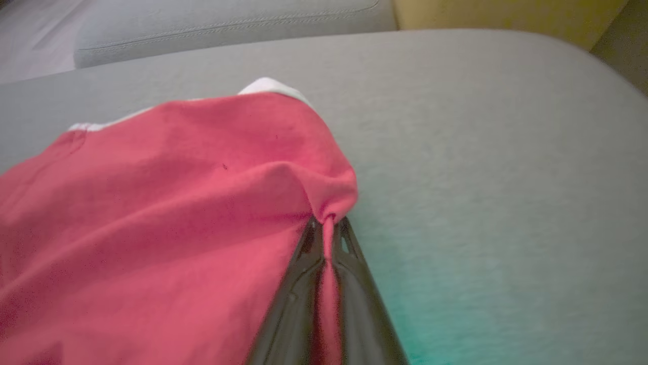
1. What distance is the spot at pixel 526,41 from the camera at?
0.248 m
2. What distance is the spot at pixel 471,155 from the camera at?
0.157 m
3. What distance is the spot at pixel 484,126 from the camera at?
0.171 m
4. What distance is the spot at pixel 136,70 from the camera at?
0.243 m
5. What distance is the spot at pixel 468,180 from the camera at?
0.148 m
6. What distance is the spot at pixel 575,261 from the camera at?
0.121 m
